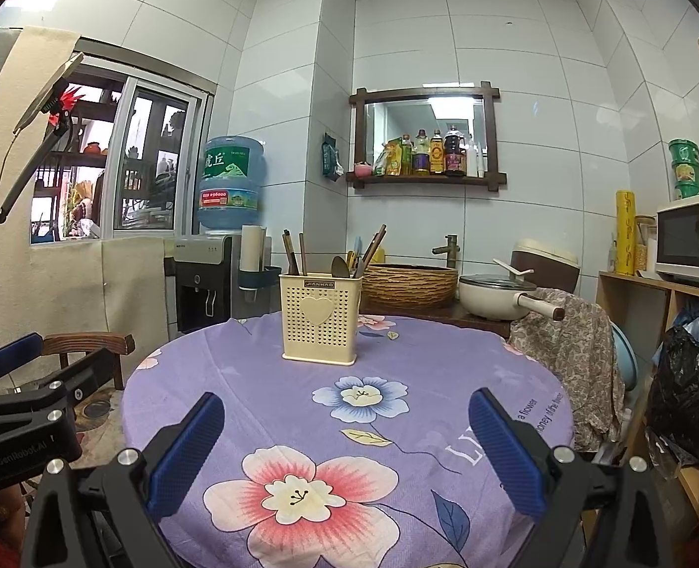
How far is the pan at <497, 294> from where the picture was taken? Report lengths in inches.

34.3

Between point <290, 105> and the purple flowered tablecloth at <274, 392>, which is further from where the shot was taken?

point <290, 105>

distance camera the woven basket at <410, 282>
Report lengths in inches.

40.6

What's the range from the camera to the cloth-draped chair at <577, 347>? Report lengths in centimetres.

76.8

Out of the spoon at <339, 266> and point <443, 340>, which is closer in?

spoon at <339, 266>

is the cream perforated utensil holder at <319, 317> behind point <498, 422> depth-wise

yes

